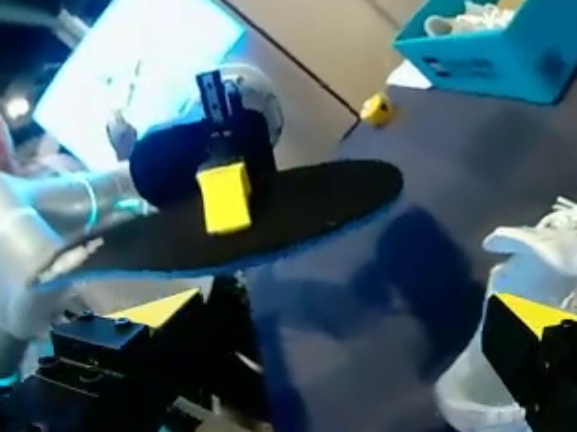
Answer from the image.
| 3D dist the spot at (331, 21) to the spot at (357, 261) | 69 in. |
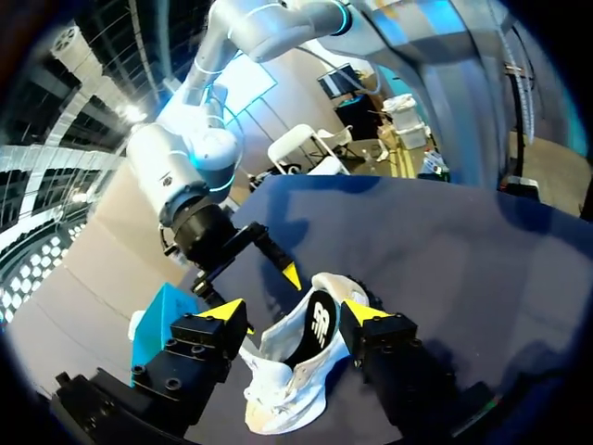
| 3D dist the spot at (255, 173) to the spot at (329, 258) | 76 in. |
